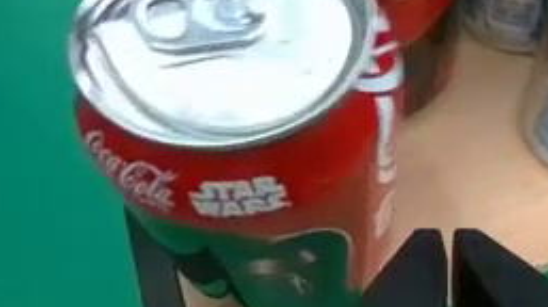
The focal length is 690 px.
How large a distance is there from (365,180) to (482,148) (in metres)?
0.124

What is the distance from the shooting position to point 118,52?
0.422ft

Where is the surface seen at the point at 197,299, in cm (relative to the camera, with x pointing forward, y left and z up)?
(21.0, 2.1, -4.3)

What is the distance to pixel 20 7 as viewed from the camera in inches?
19.86

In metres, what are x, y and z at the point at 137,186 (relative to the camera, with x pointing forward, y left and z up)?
(0.130, 0.024, -0.006)

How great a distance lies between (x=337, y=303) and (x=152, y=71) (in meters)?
0.084

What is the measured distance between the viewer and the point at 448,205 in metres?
0.238

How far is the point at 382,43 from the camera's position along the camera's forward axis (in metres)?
0.130

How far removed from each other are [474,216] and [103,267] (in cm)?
23.9

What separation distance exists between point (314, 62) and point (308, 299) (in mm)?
71

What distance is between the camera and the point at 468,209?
23.7 centimetres

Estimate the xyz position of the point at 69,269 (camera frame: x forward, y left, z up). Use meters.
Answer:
(0.409, 0.110, -0.064)

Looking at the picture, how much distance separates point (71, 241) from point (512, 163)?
26.8 cm

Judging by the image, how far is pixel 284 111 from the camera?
0.394 feet

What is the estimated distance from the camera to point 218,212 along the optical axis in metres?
0.128

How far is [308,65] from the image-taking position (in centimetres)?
12.5

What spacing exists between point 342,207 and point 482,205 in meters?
0.115

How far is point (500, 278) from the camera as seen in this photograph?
8.2cm
